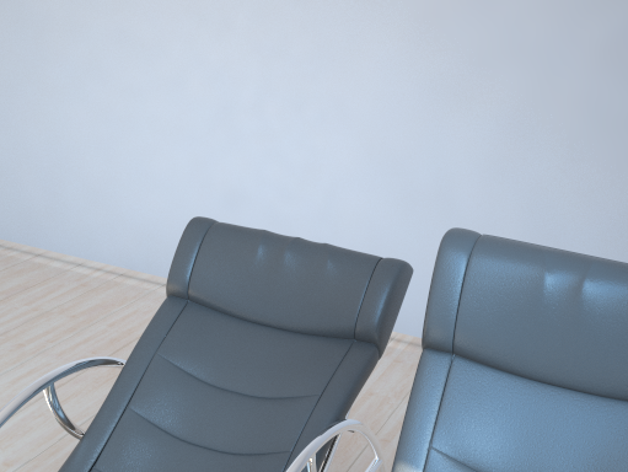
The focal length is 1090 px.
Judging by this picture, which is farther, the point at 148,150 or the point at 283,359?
the point at 148,150

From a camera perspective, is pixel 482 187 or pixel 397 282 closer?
pixel 397 282

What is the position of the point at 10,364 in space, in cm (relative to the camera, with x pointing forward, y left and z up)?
(460, 125, -53)

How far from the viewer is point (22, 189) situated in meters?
5.88

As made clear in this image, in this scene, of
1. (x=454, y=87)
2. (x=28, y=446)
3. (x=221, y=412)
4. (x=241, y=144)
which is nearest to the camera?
(x=221, y=412)

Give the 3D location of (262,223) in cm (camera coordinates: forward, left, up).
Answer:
(541, 25, 6)

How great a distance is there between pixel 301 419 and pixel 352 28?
7.98ft

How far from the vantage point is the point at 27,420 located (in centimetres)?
414

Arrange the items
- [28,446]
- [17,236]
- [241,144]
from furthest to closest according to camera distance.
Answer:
1. [17,236]
2. [241,144]
3. [28,446]

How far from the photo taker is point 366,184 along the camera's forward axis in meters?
5.16

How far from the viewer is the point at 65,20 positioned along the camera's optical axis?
218 inches

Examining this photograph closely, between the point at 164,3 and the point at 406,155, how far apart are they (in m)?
1.39

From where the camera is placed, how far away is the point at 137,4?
5.38 metres

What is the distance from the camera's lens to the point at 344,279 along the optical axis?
333 cm

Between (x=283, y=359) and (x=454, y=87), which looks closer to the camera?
(x=283, y=359)

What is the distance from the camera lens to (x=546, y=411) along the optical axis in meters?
2.50

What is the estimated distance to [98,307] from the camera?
17.4ft

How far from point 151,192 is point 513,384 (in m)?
3.36

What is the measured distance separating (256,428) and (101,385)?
1552 millimetres

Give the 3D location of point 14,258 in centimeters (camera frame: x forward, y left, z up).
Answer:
(585, 157, -12)

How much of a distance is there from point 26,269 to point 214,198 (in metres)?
1.07

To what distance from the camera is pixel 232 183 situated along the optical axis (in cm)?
542

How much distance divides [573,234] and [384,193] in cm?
91
